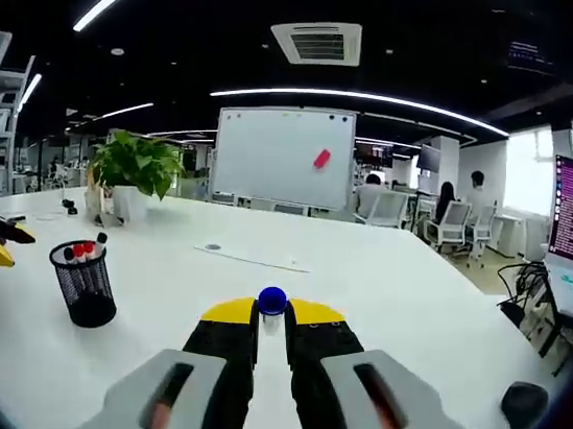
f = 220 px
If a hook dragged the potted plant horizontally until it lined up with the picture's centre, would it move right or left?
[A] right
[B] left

A

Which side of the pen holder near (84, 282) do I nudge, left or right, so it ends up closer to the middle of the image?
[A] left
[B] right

A

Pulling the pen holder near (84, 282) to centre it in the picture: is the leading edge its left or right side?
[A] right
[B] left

A

